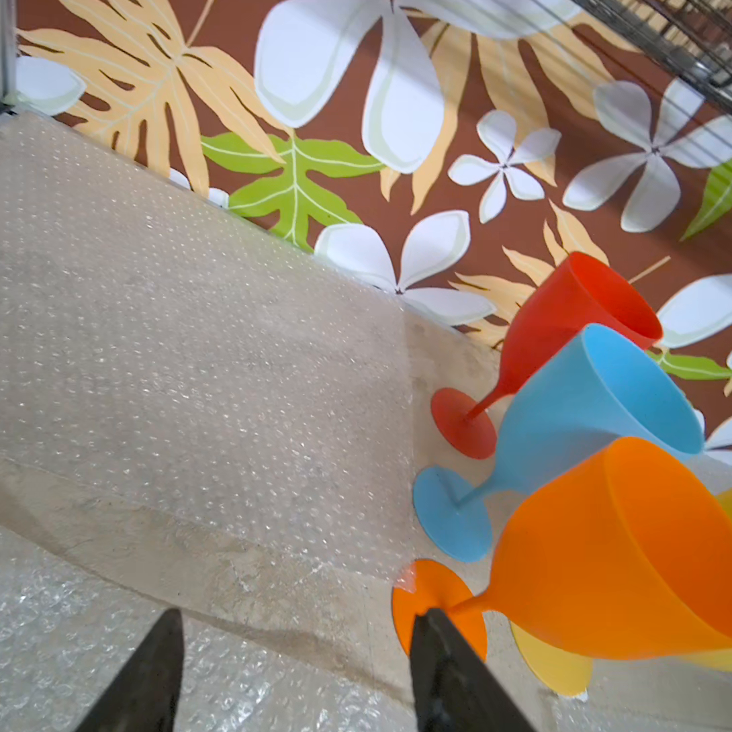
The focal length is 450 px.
what's the side-to-side gap from the fingers to the bubble wrap at x=61, y=315
=> left by 16.8 cm
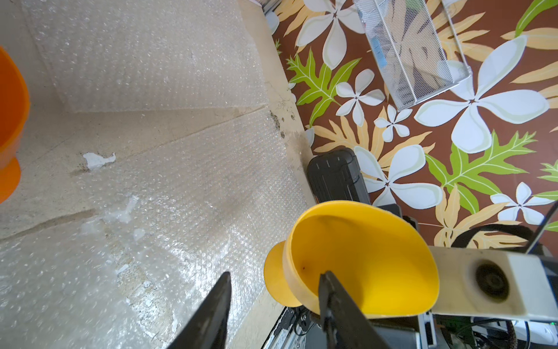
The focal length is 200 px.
what's the side-to-side gap from the fingers to the bubble wrap tube at x=64, y=308
=> left by 21.2 cm
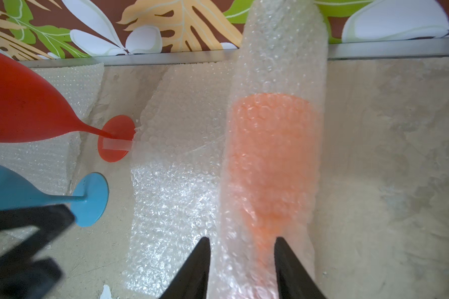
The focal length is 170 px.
what's the side-to-side gap from the fingers to the bubble wrap at x=42, y=160
=> left by 36.4 cm
